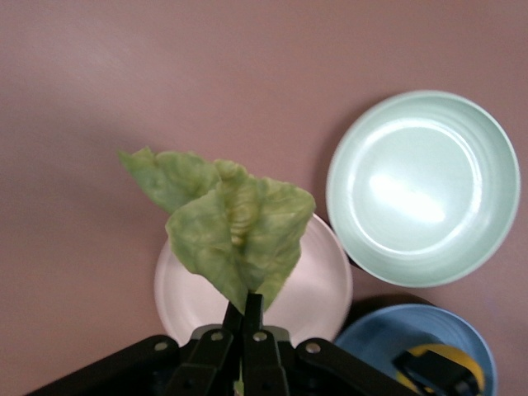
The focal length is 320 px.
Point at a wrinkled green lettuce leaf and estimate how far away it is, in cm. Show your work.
Location: (235, 227)
Edge pixels: (185, 267), (226, 161)
Size in the image = √((226 - 185)² + (267 - 161)²) = 114 px
True size ≈ 5.0 cm
Depth = focal length · true size / size in the image = 320 · 5.0 / 114 = 14.0 cm
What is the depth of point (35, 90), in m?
0.32
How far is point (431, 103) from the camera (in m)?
0.32
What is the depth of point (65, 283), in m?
0.34
